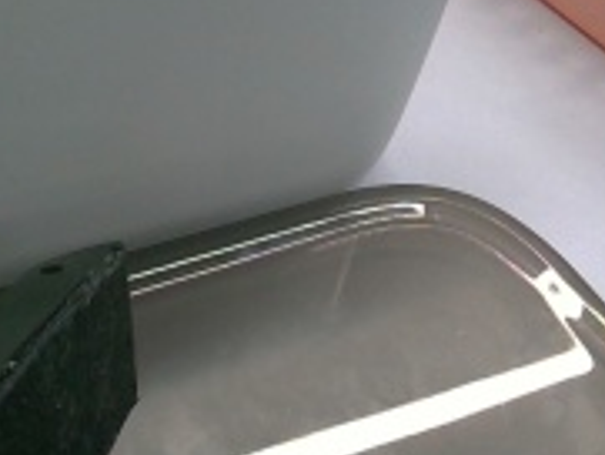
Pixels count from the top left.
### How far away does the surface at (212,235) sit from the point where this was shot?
15.0 centimeters

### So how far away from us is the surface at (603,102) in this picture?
22.0 centimeters

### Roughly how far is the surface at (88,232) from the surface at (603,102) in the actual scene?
16.2 centimeters

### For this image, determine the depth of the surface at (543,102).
21.4 centimeters

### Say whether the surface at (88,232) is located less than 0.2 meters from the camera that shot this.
yes

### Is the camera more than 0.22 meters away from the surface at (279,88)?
no

